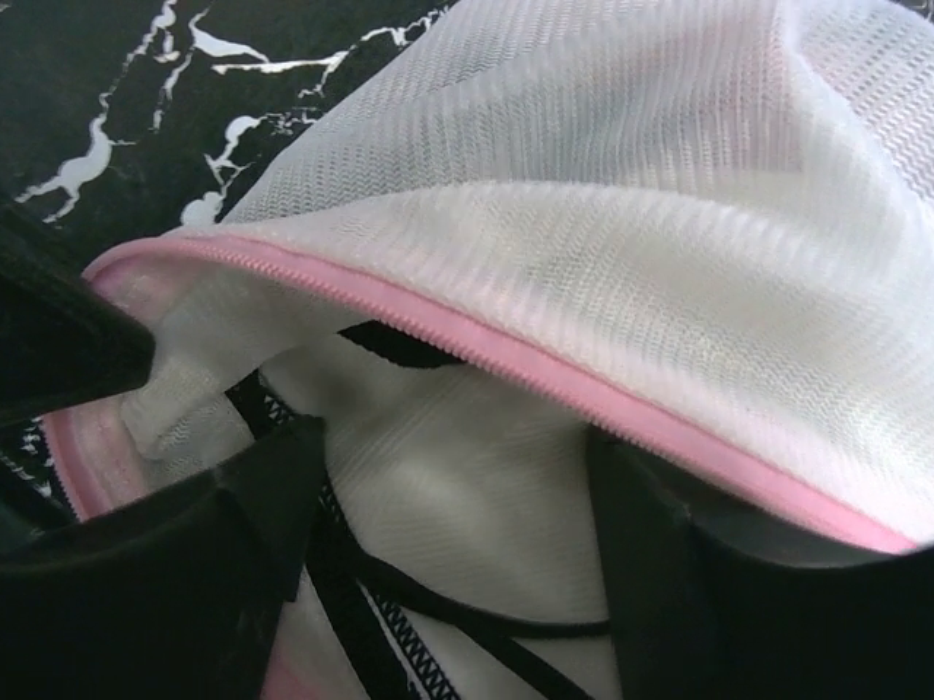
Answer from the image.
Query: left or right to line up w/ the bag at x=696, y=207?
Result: Looks like right.
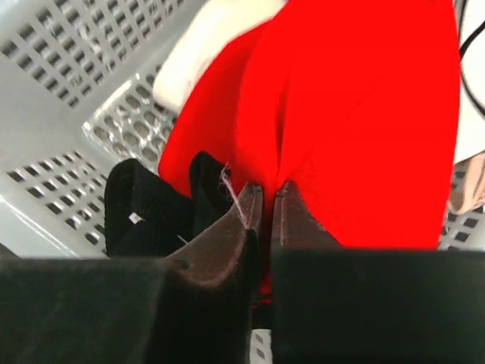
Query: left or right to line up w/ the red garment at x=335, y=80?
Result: Looks like right.
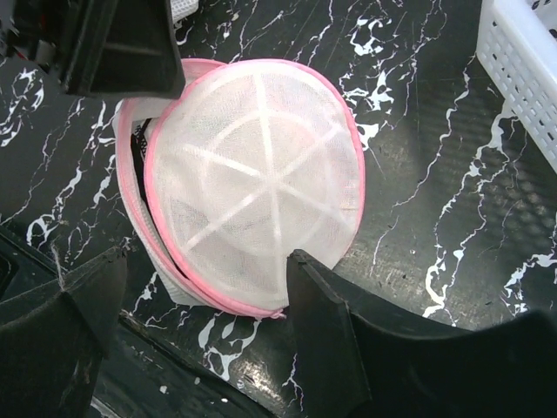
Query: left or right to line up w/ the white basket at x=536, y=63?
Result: Looks like right.
